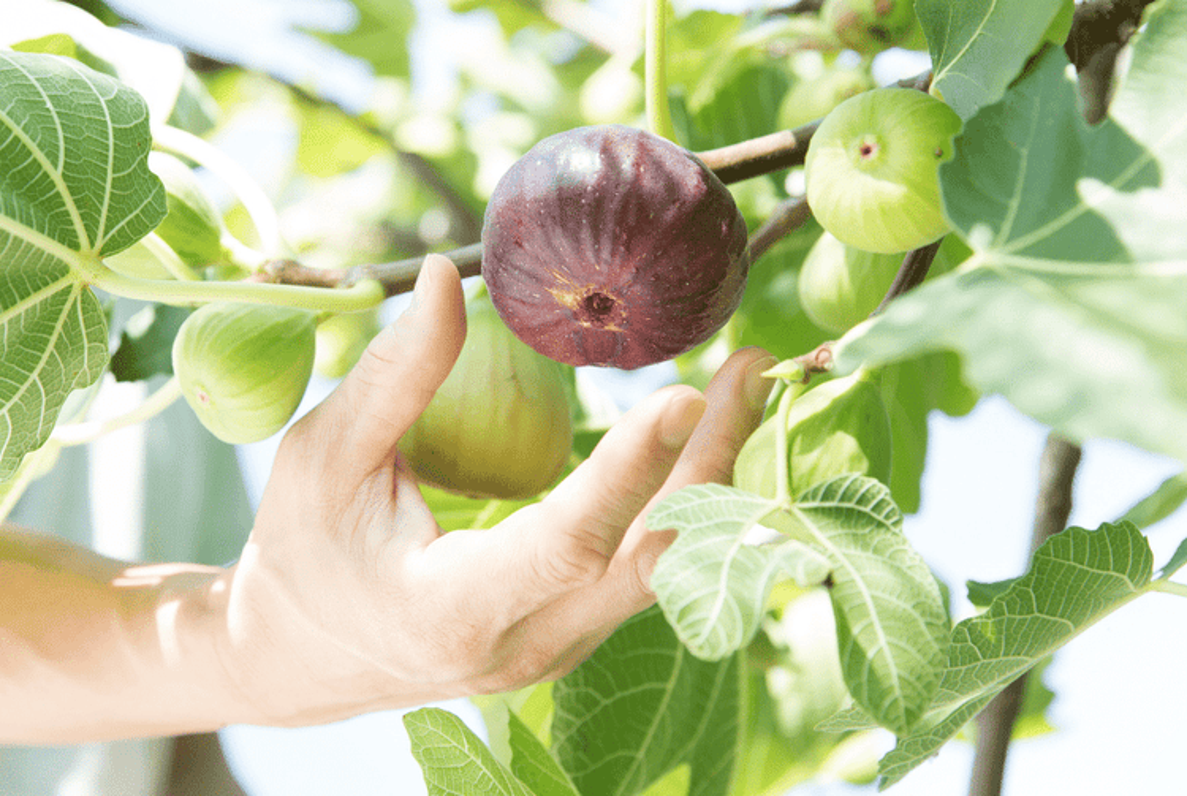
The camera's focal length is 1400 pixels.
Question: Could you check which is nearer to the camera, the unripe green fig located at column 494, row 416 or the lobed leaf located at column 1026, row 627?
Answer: lobed leaf

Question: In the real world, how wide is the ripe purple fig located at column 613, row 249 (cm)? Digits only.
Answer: 6.1

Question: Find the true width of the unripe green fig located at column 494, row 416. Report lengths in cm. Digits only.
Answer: 4.7

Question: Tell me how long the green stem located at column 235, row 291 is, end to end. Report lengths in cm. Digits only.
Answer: 7.3

